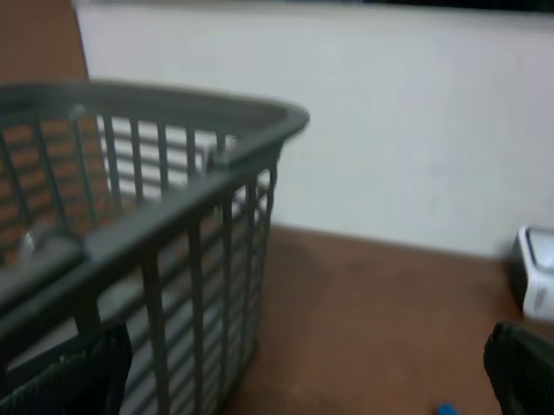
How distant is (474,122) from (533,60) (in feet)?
0.36

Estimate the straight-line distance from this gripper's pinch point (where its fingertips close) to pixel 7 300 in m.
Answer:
0.08

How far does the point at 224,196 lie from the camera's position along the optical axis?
198 millimetres

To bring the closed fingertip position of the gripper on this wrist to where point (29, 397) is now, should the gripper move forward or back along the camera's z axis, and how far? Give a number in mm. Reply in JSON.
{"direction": "back", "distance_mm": 27}

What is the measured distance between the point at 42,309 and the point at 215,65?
0.59 metres

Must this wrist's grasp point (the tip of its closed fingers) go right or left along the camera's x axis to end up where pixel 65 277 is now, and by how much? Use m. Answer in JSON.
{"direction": "left", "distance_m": 0.070}

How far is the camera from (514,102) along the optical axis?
524 mm

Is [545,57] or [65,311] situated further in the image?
[545,57]

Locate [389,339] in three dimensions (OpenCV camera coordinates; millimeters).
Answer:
(141, 165, 456)

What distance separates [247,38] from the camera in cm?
60.0

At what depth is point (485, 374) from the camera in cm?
40.6

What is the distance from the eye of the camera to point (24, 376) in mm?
70

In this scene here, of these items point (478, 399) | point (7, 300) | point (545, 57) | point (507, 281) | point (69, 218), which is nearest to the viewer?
point (7, 300)

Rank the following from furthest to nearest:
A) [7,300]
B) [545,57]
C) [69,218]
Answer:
[545,57] → [69,218] → [7,300]

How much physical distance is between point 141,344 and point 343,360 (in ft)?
0.98

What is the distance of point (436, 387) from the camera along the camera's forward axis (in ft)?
1.29

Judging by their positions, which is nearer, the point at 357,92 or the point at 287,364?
the point at 287,364

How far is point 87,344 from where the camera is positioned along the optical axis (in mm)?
85

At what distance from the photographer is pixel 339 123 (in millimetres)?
612

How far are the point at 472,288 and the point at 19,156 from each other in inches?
23.49

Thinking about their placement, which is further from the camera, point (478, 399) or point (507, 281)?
point (507, 281)

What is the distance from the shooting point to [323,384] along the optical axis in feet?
1.31

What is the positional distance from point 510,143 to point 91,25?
72.1 centimetres

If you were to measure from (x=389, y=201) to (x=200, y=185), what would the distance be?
0.51 meters

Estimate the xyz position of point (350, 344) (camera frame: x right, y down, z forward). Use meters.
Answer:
(0.090, 0.166, 0.449)

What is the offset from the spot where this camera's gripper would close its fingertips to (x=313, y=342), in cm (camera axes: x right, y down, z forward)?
(3.8, 13.1, 35.7)

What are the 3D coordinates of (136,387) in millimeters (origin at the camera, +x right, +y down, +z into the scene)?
(-71, 92, 196)
